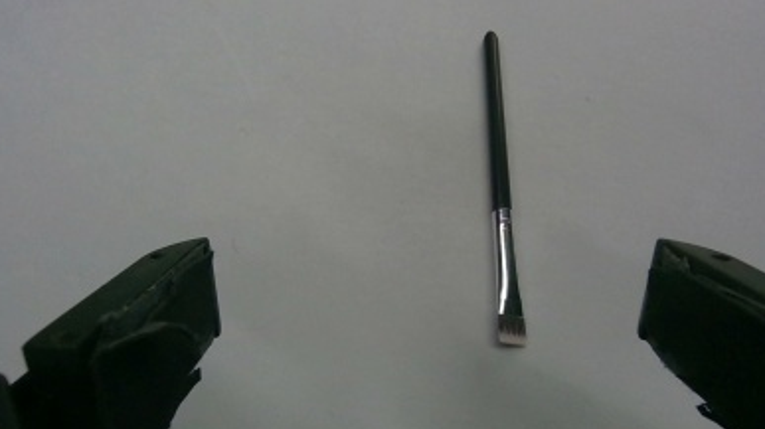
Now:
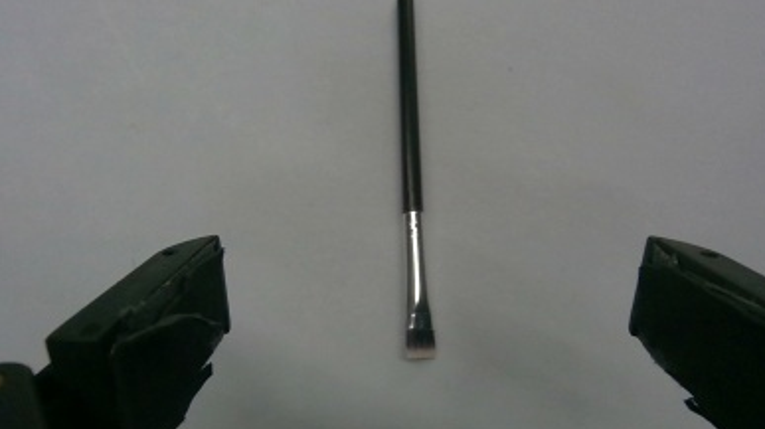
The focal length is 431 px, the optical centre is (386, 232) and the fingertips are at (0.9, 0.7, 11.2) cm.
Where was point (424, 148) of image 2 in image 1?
[510, 158]
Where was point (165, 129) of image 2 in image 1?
[270, 134]
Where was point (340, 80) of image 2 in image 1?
[432, 101]
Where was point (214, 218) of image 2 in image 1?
[311, 209]
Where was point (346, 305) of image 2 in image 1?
[436, 291]
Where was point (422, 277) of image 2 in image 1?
[511, 268]
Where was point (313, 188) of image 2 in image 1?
[405, 188]
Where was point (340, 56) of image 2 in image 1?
[432, 82]
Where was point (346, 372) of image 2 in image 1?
[434, 355]
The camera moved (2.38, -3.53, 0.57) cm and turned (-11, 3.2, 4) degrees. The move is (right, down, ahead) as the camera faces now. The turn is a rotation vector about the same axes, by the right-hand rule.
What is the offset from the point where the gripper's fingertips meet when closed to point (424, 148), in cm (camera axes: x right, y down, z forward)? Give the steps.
Match in image 1: (510, 158)
Lens distortion: small
Corrected for the turn = (510, 158) rotated by (11, -3.2, -4) degrees = (482, 62)
Shift in y = 62 - 148 = -86 px
Pixels from centre = 62 - 232 = -170 px
Depth = (focal length * move down - pixels from centre * move ahead) / shift = (431 * (-3.53) - (-170) * 0.57) / (-86) = (-1521.43 - (-96.9)) / (-86) = -1424.53 / (-86) = 16.6 cm
Right of the camera = (x - centre x) * depth / focal length = (424 - 386) * 16.6 / 431 = 1.5 cm
Down from the camera = (y - centre y) * depth / focal length = (148 - 232) * 16.6 / 431 = -3.2 cm
From the fingertips = (right, down, depth) - fingertips = (1.5, -3.2, 16.6) - (0.9, 0.7, 11.2) = (0.6, -3.9, 5.4) cm
Between the fingers? no
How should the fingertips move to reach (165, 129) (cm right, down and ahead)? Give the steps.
Match in image 1: (270, 134)
Lens distortion: small
Corrected for the turn = (270, 134) rotated by (11, -3.2, -4) degrees = (225, 49)
Shift in y = 49 - 129 = -80 px
Pixels from centre = 49 - 232 = -183 px
Depth = (focal length * move down - pixels from centre * move ahead) / shift = (431 * (-3.53) - (-183) * 0.57) / (-80) = (-1521.43 - (-104.31)) / (-80) = -1417.12 / (-80) = 17.7 cm
Right of the camera = (x - centre x) * depth / focal length = (165 - 386) * 17.7 / 431 = -9.1 cm
Down from the camera = (y - centre y) * depth / focal length = (129 - 232) * 17.7 / 431 = -4.2 cm
From the fingertips = (right, down, depth) - fingertips = (-9.1, -4.2, 17.7) - (0.9, 0.7, 11.2) = (-10.0, -4.9, 6.5) cm
Between the fingers? no
